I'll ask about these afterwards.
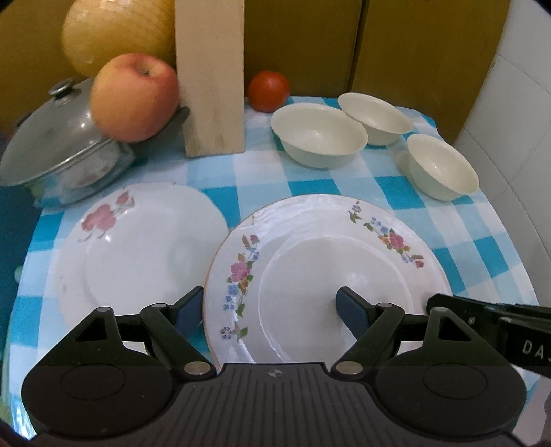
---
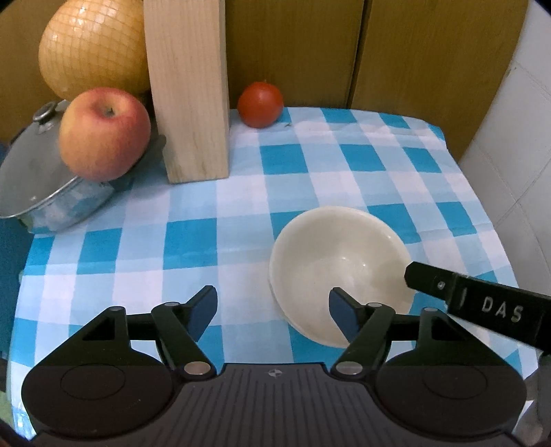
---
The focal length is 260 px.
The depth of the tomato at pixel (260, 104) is 0.319 m.
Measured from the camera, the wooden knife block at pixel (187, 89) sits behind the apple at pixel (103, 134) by 0.068 m.
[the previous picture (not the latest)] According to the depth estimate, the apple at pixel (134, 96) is 0.152 m from the camera.
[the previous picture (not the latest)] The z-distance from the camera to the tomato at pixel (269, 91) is 0.337 m.
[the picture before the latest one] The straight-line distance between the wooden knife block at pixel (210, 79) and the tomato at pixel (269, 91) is 0.127 m.
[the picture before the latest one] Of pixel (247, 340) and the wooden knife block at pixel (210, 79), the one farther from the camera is the wooden knife block at pixel (210, 79).
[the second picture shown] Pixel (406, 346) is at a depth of 0.195 m.
